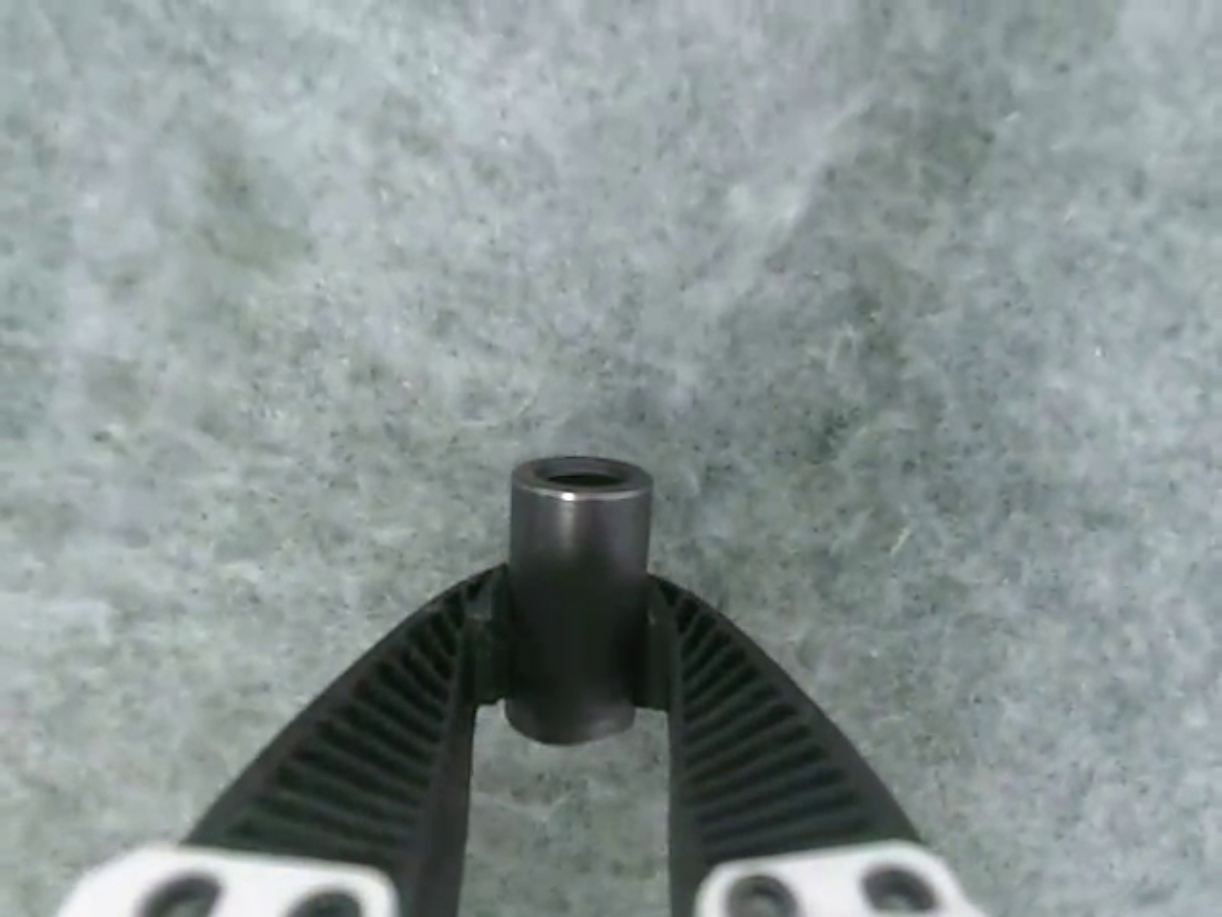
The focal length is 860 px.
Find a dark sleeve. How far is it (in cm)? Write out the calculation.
Position in the image: (577, 545)
Edge pixels: (573, 744), (582, 458)
Span in pixels = √((582 − 573)² + (744 − 458)²) = 286 px
True span ≈ 3.9 cm
Depth = focal length × true span ÷ span in pixels = 860 × 3.9 ÷ 286 = 11.7 cm
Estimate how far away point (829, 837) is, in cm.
8.2
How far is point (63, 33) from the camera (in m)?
0.124
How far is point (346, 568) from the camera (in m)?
0.132
